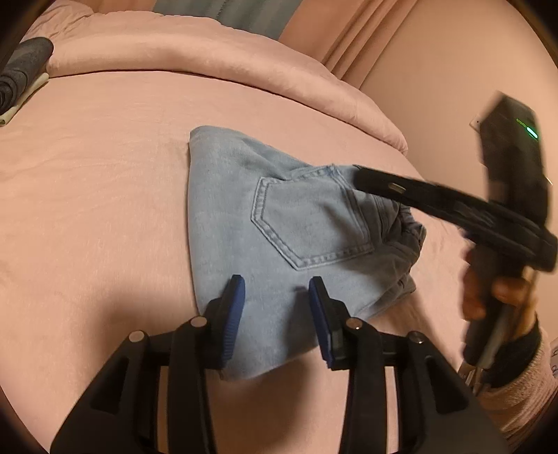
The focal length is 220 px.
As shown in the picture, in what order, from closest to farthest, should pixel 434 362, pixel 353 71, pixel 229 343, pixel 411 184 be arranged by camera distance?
pixel 434 362
pixel 229 343
pixel 411 184
pixel 353 71

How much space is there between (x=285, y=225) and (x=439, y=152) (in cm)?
118.4

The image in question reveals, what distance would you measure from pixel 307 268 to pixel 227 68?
43.9 cm

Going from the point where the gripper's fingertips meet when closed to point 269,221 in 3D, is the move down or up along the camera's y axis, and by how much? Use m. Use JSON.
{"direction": "up", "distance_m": 0.040}

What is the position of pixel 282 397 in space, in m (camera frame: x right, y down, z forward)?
(0.003, 0.107, 0.105)

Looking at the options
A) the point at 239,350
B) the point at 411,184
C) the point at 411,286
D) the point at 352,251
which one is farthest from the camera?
the point at 411,286

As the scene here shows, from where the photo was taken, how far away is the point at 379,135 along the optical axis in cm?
64.4

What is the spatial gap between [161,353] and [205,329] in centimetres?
2.1

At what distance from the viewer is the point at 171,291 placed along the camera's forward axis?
0.118 metres

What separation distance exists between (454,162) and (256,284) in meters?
1.200

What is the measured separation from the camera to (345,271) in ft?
0.529

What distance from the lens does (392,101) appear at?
1.068 m

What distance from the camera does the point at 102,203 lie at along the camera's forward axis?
0.123 m

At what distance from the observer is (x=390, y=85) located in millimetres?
1046

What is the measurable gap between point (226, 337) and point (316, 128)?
0.438 meters

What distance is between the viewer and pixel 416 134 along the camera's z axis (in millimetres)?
969

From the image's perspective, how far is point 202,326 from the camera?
0.240 feet

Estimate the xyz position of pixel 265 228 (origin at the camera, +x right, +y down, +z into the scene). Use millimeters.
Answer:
(-10, 0, 157)

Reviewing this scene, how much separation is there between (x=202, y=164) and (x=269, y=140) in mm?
157

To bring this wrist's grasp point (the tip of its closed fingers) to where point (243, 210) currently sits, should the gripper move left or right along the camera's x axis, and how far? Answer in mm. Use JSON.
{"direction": "left", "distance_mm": 26}

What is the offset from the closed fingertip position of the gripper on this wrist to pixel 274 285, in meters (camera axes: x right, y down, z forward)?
(-0.003, 0.001, 0.004)

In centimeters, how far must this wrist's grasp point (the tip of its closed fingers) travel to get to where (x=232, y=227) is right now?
4.9

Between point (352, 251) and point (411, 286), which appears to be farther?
point (411, 286)

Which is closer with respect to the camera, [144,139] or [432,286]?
[144,139]

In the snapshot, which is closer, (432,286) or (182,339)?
(182,339)

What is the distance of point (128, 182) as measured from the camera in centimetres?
14.5

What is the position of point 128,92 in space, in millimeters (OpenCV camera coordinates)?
(-234, -211, 224)
